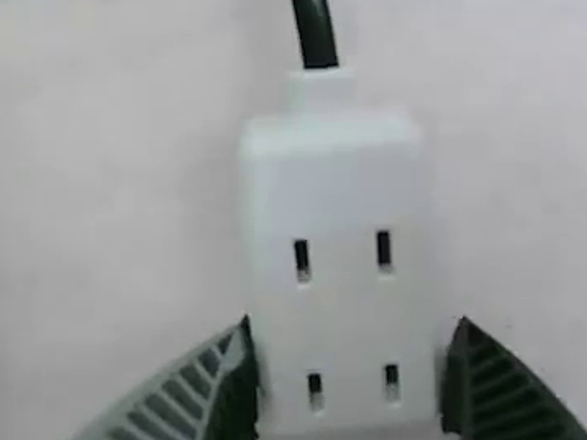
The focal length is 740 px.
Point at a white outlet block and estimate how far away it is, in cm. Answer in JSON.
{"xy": [338, 247], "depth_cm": 11.2}
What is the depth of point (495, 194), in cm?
13.4
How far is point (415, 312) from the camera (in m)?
0.115
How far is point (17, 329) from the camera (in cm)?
15.2
